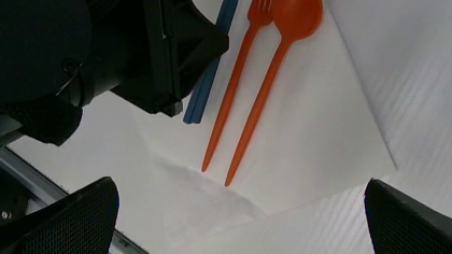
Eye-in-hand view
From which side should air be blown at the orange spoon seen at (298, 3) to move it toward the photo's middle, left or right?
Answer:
right
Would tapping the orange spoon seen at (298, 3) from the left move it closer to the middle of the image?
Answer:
no
